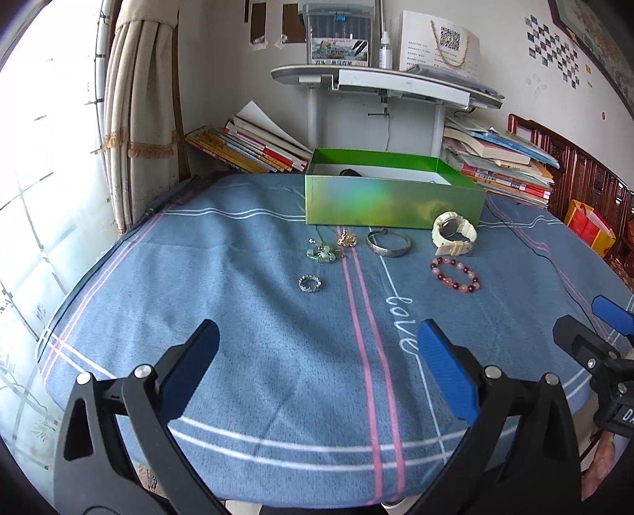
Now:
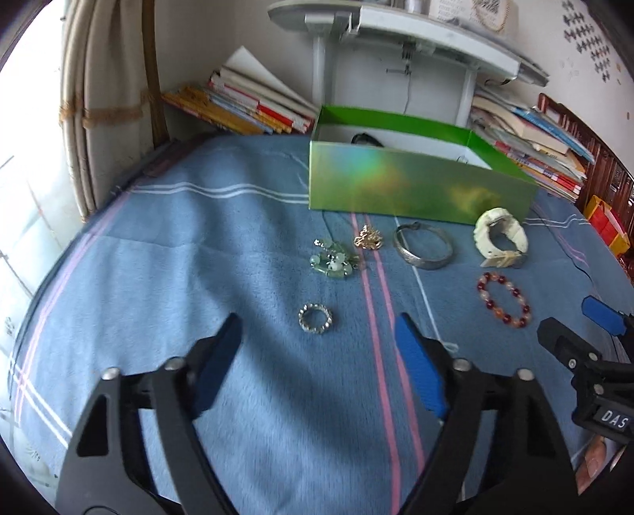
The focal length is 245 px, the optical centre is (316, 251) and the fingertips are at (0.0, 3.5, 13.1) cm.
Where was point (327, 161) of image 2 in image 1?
[317, 188]
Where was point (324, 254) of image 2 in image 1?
[316, 249]
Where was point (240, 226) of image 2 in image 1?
[257, 235]
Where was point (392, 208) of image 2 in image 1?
[368, 220]
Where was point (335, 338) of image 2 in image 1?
[323, 295]
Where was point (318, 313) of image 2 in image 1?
[312, 281]
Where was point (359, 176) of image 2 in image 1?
[343, 199]
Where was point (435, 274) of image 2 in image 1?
[396, 260]
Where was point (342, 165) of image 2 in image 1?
[328, 191]
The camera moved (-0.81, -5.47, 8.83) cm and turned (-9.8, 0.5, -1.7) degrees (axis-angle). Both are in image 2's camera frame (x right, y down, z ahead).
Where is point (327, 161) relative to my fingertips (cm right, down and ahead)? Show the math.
In image 1: (317, 188)
Lens distortion: too large to triangulate
Depth by eye ≈ 20.8 cm
Right of the camera ≈ 1.0 cm
Down from the camera ≈ -8.1 cm
Offset = (right, down, depth) - fingertips = (1.0, -8.1, 20.8) - (0.0, 3.5, 13.1) = (1.0, -11.6, 7.7) cm
Between the fingers? no
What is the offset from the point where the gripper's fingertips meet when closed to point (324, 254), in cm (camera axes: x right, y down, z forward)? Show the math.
In image 1: (316, 249)
Lens distortion: small
Corrected for the turn = (316, 249) rotated by (9.8, -0.5, 1.7) degrees = (315, 207)
Disparity in y = 207 - 254 = -47 px
Pixels from centre = 207 - 251 = -44 px
Depth = (focal length · move down - pixels from centre · move ahead) / disparity = (245 · (-5.47) - (-44) · 8.83) / (-47) = (-1340.15 - (-388.52)) / (-47) = -951.63 / (-47) = 20.2 cm
Right of the camera = (x - centre x) · depth / focal length = (324 - 316) · 20.2 / 245 = 0.7 cm
Down from the camera = (y - centre y) · depth / focal length = (254 - 251) · 20.2 / 245 = 0.2 cm
Offset = (right, down, depth) - fingertips = (0.7, 0.2, 20.2) - (0.0, 3.5, 13.1) = (0.7, -3.3, 7.1) cm
Between the fingers? no
